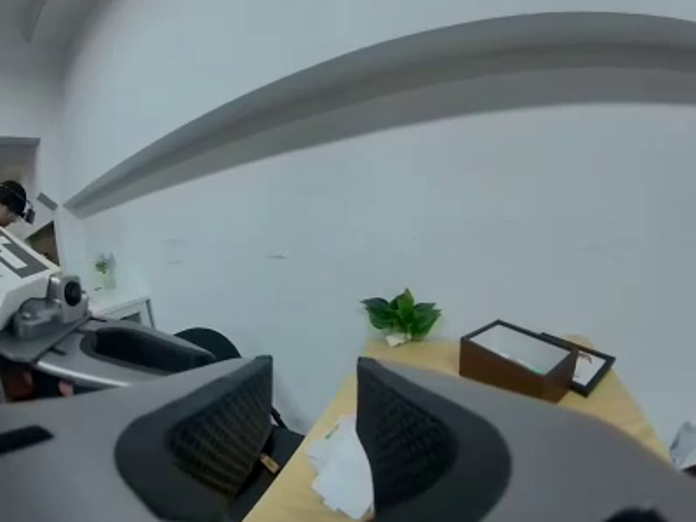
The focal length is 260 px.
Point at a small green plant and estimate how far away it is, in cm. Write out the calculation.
Pixel: (402, 315)
Edges: (372, 298), (430, 329)
Size in the image = √((430 − 372)² + (329 − 298)²) = 66 px
Actual size ≈ 18.5 cm
Depth = focal length × actual size ÷ size in the image = 260 × 18.5 ÷ 66 = 72.9 cm
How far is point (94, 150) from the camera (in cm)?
134.2
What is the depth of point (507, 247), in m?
0.574
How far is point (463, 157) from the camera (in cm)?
60.4
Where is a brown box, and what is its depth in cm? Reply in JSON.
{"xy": [526, 366], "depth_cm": 34.9}
